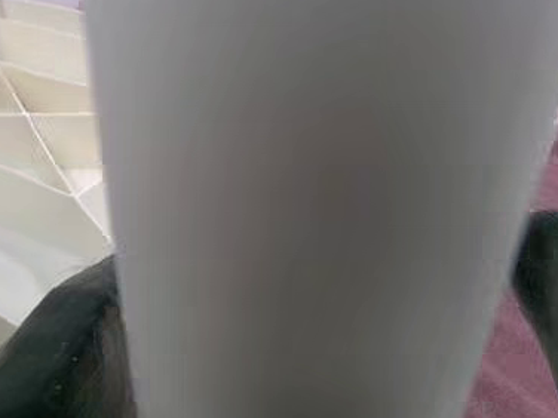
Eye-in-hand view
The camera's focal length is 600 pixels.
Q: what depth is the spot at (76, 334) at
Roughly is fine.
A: 0.07 metres
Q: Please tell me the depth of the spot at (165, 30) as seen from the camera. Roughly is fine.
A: 0.06 metres
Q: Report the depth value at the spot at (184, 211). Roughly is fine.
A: 0.06 metres
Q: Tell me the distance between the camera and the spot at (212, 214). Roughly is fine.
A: 0.06 metres
